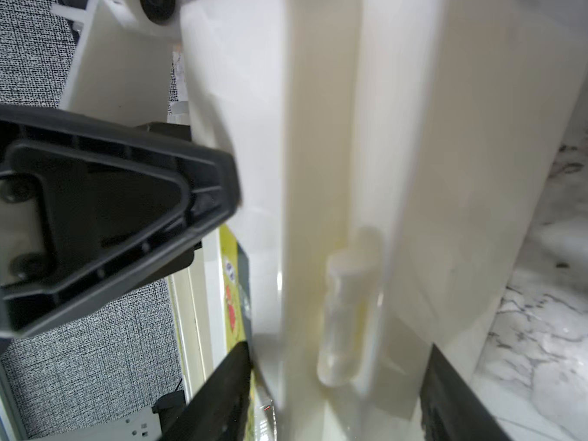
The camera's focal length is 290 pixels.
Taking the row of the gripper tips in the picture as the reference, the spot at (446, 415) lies below it.
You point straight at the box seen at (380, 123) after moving 7mm to the right and 75mm up.
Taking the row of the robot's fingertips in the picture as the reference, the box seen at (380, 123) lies above it.
